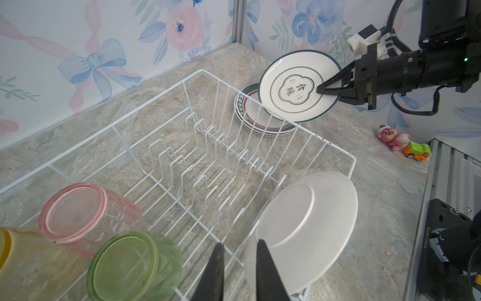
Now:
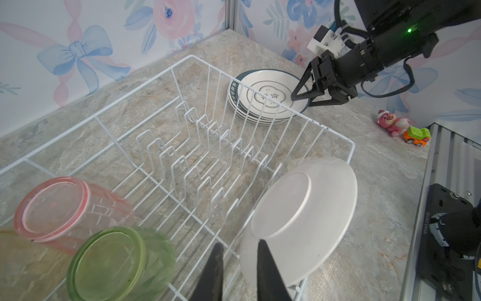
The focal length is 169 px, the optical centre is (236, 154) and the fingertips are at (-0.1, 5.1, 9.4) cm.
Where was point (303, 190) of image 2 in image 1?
[307, 202]
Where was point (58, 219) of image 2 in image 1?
[77, 222]
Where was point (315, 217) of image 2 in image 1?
[318, 228]
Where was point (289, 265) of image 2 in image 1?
[292, 274]
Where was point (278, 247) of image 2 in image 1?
[282, 256]
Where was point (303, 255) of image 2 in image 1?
[306, 265]
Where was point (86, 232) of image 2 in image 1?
[98, 235]
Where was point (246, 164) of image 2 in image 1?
[251, 174]
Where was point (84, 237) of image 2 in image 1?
[97, 240]
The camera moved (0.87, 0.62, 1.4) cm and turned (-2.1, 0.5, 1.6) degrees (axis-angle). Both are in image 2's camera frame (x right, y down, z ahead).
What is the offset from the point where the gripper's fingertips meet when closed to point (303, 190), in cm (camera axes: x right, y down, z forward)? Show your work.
Match in image 1: (307, 202)
Lens distortion: small
Corrected for the turn = (307, 202) rotated by (2.1, -0.5, -1.6) degrees = (306, 193)
Shift in x = 306 - 303 = 3 px, too small to triangulate
Estimated depth ≈ 18.8 cm
Right of the camera ≈ 7.5 cm
Down from the camera ≈ 3.8 cm
Offset = (right, down, depth) - fingertips = (7.5, 3.8, 18.8) - (-0.1, 5.1, 9.4) = (7.6, -1.3, 9.4) cm
Between the fingers? no
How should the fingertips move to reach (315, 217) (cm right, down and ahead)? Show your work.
Match in image 1: (318, 228)
Lens distortion: small
Corrected for the turn = (318, 228) rotated by (2.1, -0.5, -1.6) degrees = (317, 218)
Shift in x = 317 - 315 = 2 px, too small to triangulate
Estimated depth ≈ 15.8 cm
Right of the camera ≈ 7.4 cm
Down from the camera ≈ 5.5 cm
Offset = (right, down, depth) - fingertips = (7.4, 5.5, 15.8) - (-0.1, 5.1, 9.4) = (7.5, 0.4, 6.4) cm
Between the fingers? no
